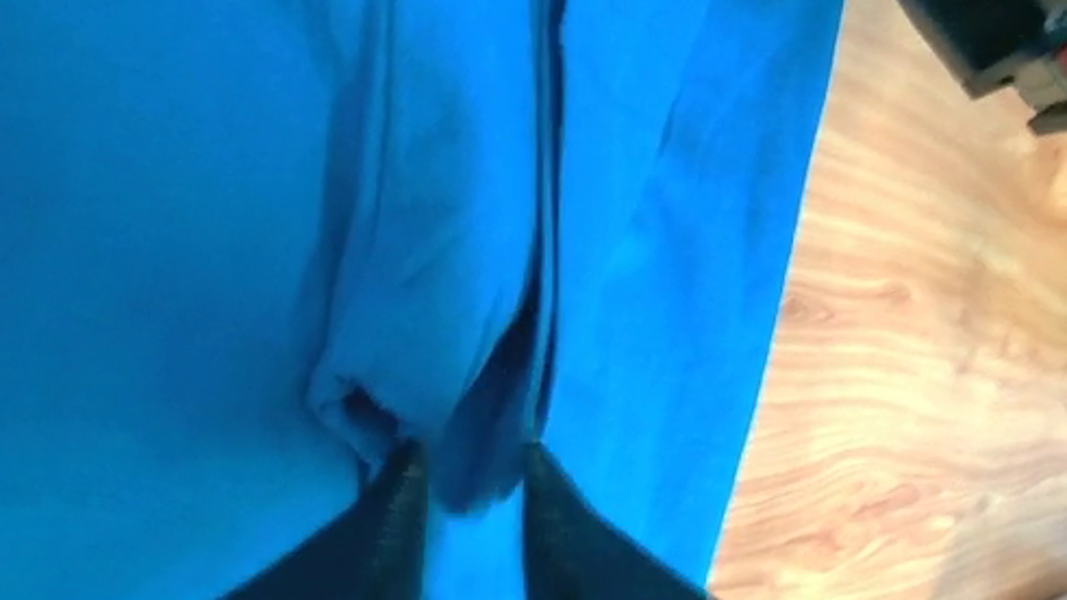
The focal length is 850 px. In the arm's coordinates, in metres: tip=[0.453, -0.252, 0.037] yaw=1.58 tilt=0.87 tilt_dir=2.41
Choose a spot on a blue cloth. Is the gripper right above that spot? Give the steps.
Blue cloth: pixel (174, 183)
Where the gripper would land: (429, 449)
Gap right in the image ≈ -0.044 m
Gap up in the image ≈ 0.050 m
Image right, in the arm's axes = (cos(yaw), sin(yaw)) = (cos(1.58), sin(1.58)) = (-0.009, 1.000)
Image up, in the arm's axes = (-sin(yaw), cos(yaw)) = (-1.000, -0.009)
Move = gap right × image right + gap up × image up = -0.044 × (-0.009, 1.000) + 0.050 × (-1.000, -0.009) = (-0.050, -0.044) m
Goal = tip + move = (0.453, -0.252) + (-0.050, -0.044) = (0.403, -0.296) m
Distance to move = √((-0.050)² + (-0.044)²) = 0.067 m
Lined up (within 0.02 m)? 0.067 ≥ 0.02, so no
